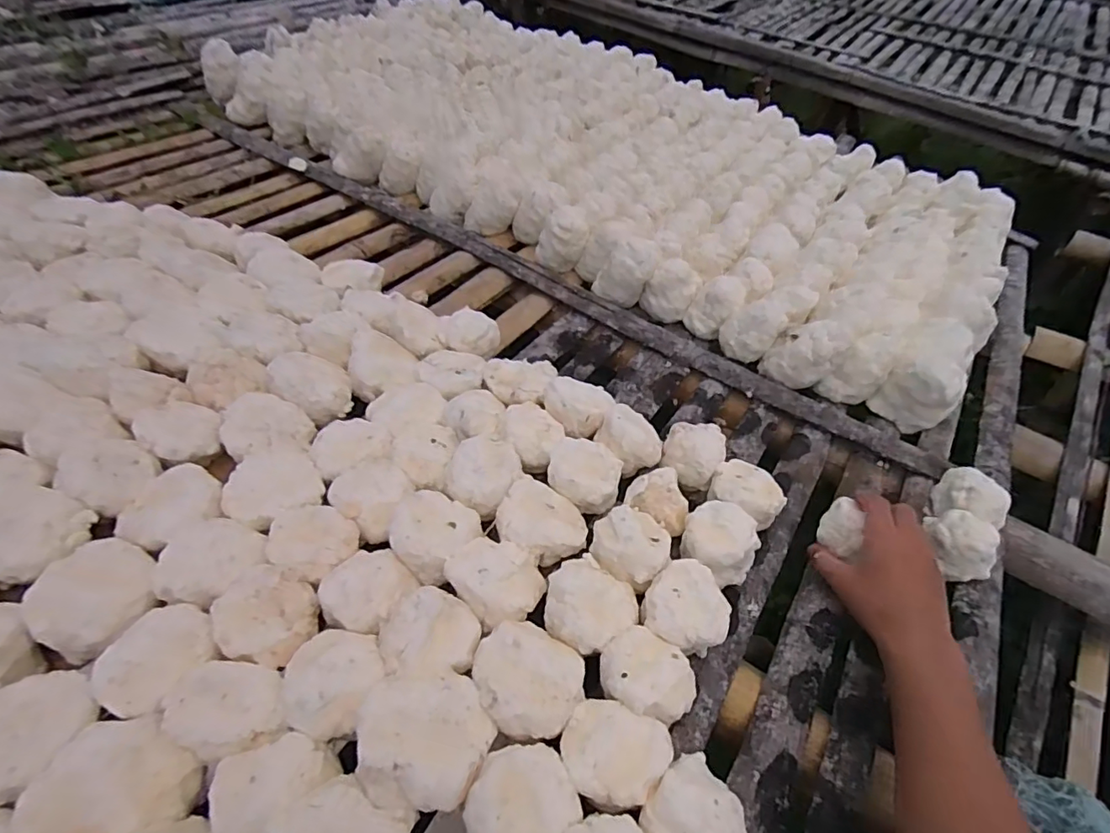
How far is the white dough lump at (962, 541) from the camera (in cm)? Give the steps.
Opposite edges: (928, 536), (1001, 536)
Actual span ~ 7.3 cm
Span in the image = 1001 - 928 = 73 px
Focal length ~ 550 px
Distance from the camera = focal length * actual span / span in the image = 550 * 7.3 / 73 = 55.0 cm
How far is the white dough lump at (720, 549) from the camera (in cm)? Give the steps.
Opposite edges: (689, 514), (752, 564)
Actual span ~ 7.6 cm
Span in the image = sqrt((752 - 689)**2 + (564 - 514)**2) = 80 px
Distance from the camera = focal length * actual span / span in the image = 550 * 7.6 / 80 = 52.2 cm
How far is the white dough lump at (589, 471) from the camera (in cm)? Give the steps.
Opposite edges: (585, 439), (585, 514)
Actual span ~ 7.5 cm
Span in the image = 514 - 439 = 75 px
Distance from the camera = focal length * actual span / span in the image = 550 * 7.5 / 75 = 55.0 cm
